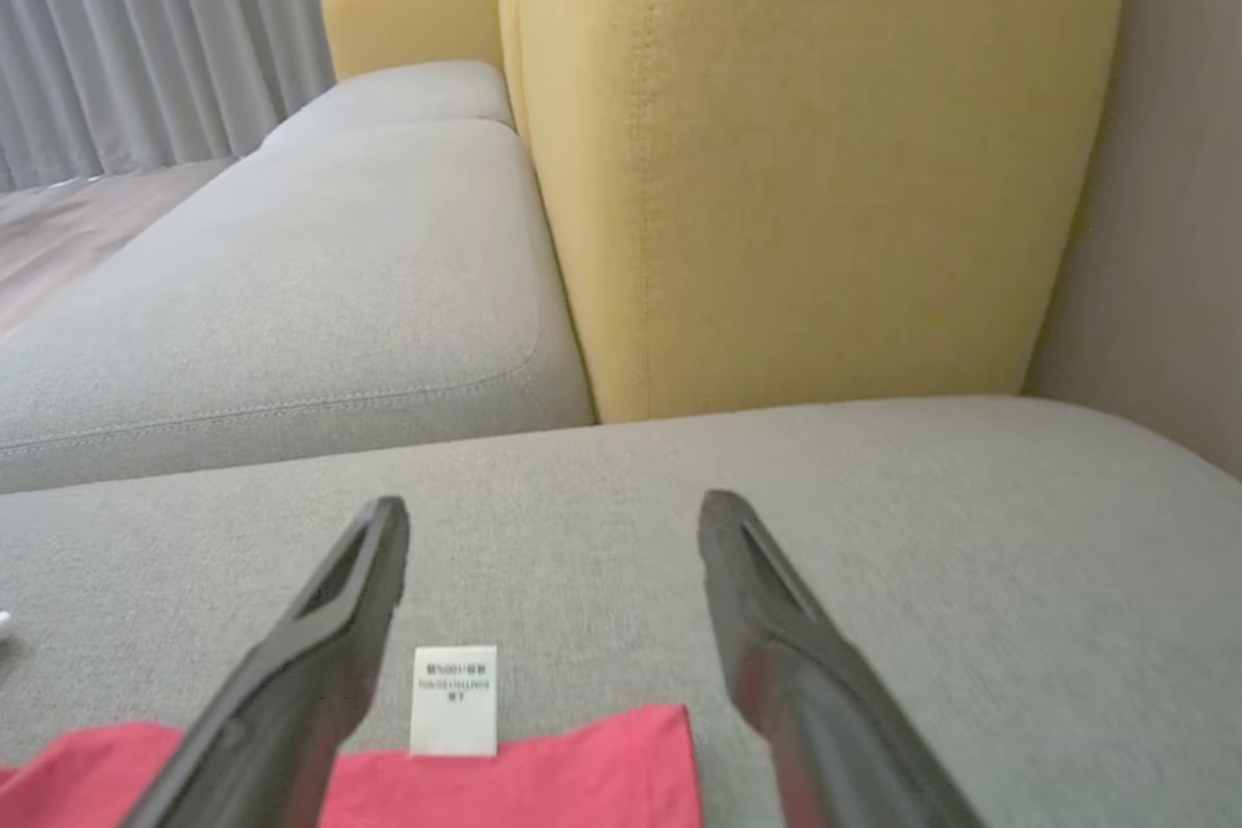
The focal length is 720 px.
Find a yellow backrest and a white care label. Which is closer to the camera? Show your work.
Yellow backrest: pixel (808, 137), depth: about 40.7 cm
White care label: pixel (455, 701), depth: about 22.3 cm
Compare the depths: 22.3 < 40.7
Closer: white care label
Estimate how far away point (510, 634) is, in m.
0.27
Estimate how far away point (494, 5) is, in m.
2.38
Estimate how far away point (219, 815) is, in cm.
6.2
